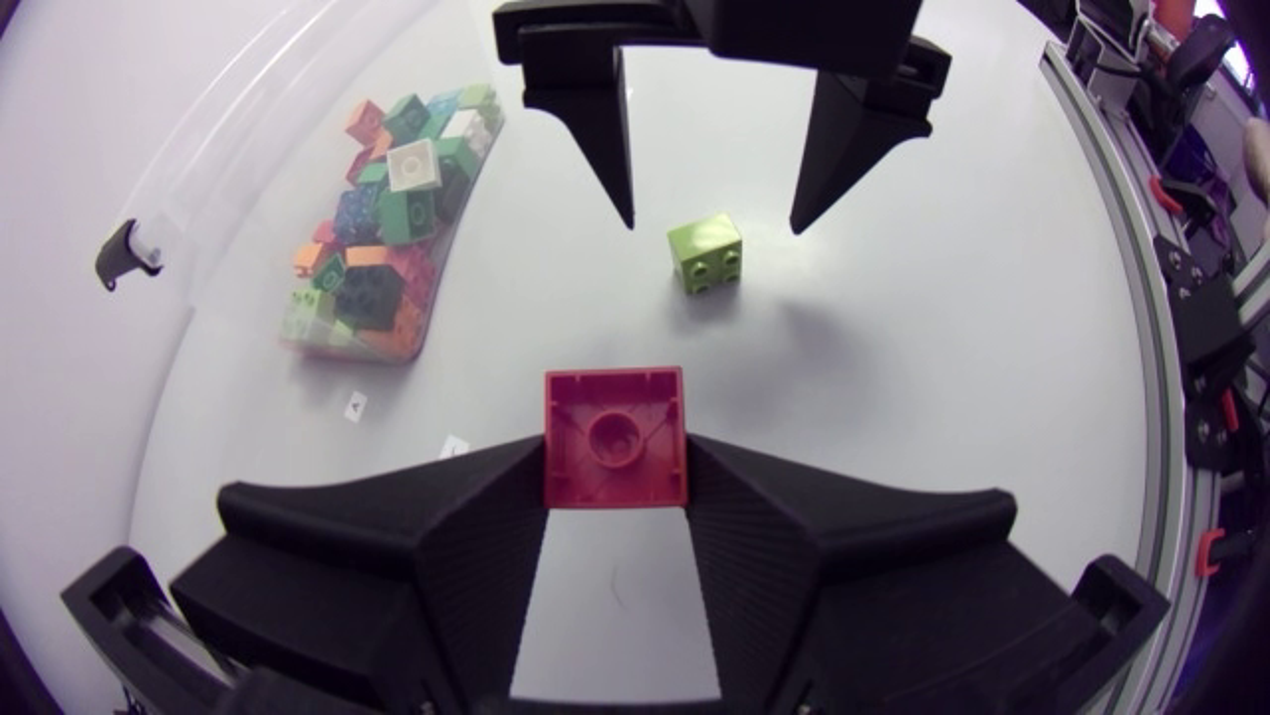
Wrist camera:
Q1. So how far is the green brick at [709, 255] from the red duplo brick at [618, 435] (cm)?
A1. 12.5 cm

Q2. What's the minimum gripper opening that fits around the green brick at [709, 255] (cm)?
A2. 3.4 cm

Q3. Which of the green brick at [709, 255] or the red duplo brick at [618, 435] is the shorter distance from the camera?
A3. the red duplo brick

